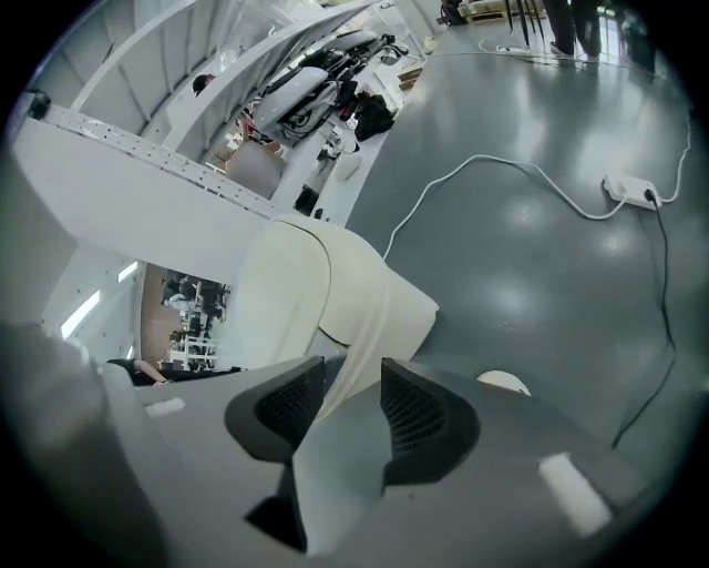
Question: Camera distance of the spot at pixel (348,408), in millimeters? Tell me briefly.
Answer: Roughly 484 mm.

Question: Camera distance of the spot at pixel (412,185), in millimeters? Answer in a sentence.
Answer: I'd say 561 mm.

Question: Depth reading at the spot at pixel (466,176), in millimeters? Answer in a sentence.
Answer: It's about 432 mm away.

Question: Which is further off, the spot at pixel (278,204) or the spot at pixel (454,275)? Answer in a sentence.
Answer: My answer is the spot at pixel (278,204).

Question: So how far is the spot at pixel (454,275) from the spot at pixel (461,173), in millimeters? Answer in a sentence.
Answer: I'd say 355 mm.

